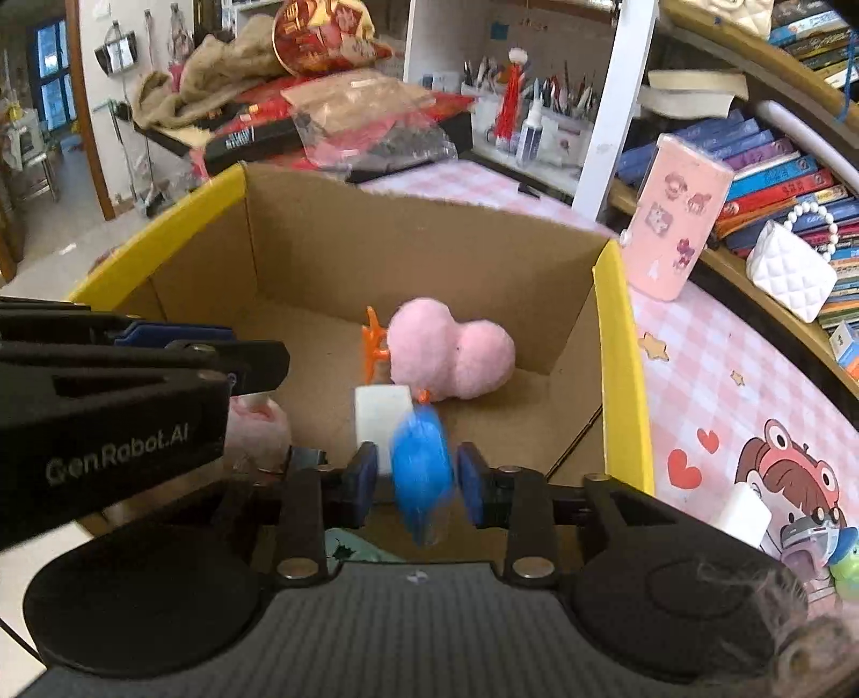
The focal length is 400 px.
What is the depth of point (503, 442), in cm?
24.4
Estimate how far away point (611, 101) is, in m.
0.374
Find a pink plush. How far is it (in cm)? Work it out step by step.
Pixel: (443, 357)
Edges: (387, 333), (506, 381)
Size in the image = sqrt((506 - 387)^2 + (381 - 333)^2) = 128 px
True size: about 7.5 cm
Depth = focal length * true size / size in the image = 400 * 7.5 / 128 = 23.4 cm
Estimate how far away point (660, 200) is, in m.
0.314
